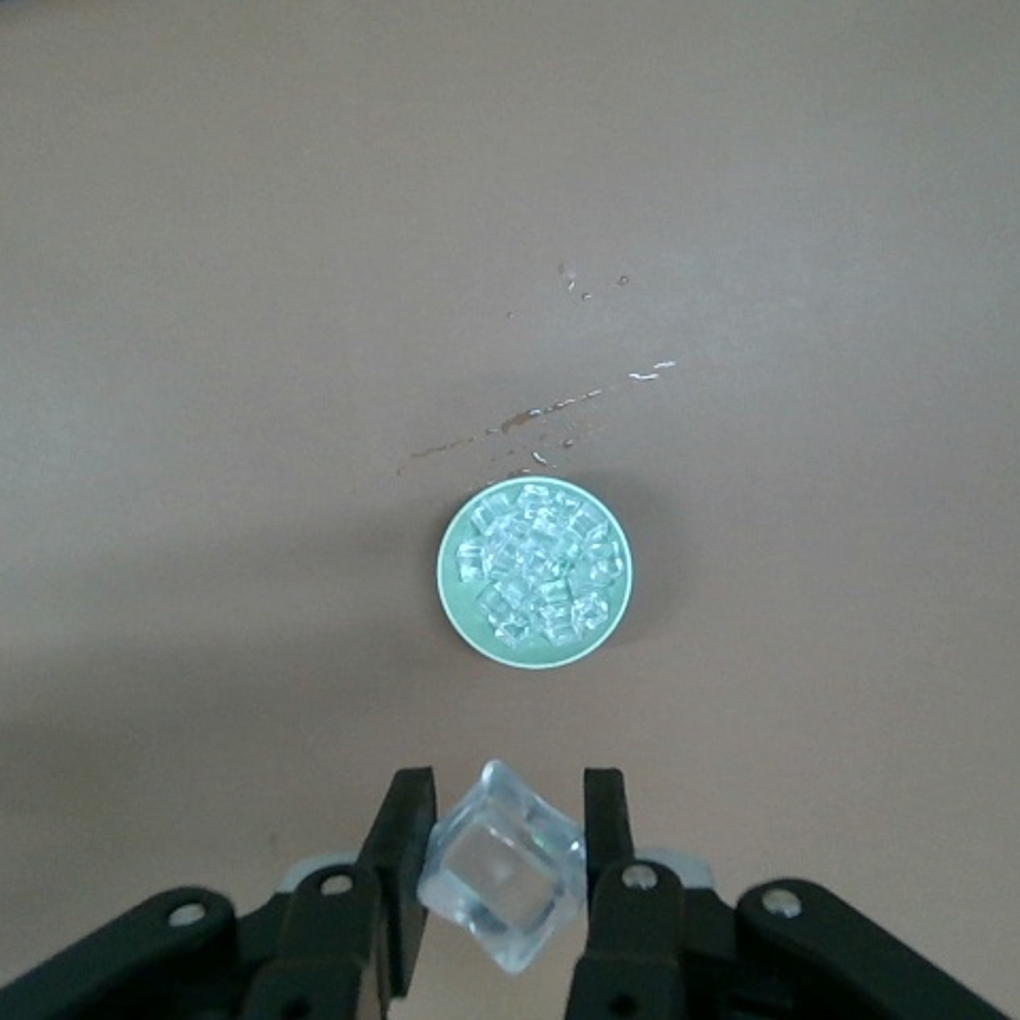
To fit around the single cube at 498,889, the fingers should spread 3.0 centimetres.
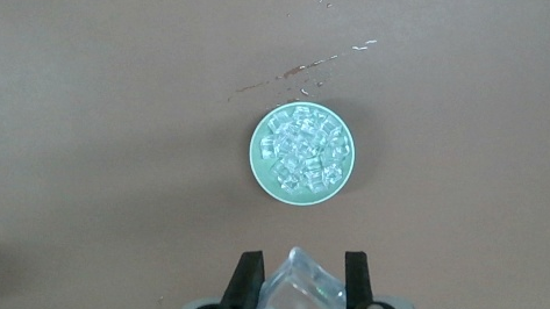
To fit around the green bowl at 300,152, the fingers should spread 13.5 centimetres.
